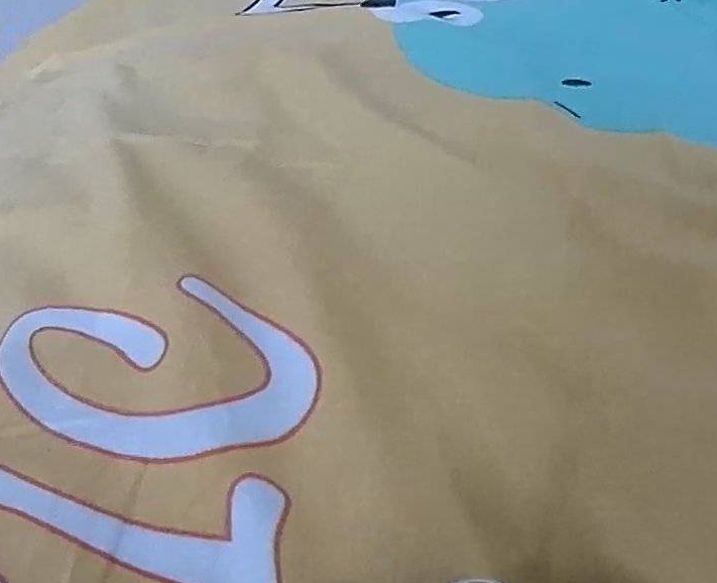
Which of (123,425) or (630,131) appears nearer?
(123,425)

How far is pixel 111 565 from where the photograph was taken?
12.1 centimetres

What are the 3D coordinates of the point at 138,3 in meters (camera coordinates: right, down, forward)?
(-0.240, -0.317, 0.582)

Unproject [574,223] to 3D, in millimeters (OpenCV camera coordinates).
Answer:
(67, -24, 190)

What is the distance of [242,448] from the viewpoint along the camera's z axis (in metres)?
0.142

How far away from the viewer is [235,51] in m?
0.349

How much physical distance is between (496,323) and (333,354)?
0.044m

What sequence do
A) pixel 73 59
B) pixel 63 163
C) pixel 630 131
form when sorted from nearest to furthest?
pixel 630 131 < pixel 63 163 < pixel 73 59

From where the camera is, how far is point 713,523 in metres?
0.111

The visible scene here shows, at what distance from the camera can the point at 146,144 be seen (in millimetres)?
261

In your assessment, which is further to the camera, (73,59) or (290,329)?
(73,59)

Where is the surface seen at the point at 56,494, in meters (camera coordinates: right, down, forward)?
(-0.078, 0.045, 0.137)

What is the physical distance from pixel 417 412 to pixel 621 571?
0.199 ft

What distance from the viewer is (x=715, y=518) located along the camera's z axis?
0.112 metres

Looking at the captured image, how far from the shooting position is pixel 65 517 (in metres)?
0.131

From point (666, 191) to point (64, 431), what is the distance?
20.5 cm

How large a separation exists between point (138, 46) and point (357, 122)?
0.824 ft

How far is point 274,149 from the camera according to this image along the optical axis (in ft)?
0.802

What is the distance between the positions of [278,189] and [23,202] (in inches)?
5.12

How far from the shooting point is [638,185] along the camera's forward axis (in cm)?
20.4

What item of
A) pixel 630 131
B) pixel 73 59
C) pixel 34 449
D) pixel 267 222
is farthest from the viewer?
pixel 73 59

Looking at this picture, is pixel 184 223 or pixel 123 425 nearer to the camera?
pixel 123 425

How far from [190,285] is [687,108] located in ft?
0.742
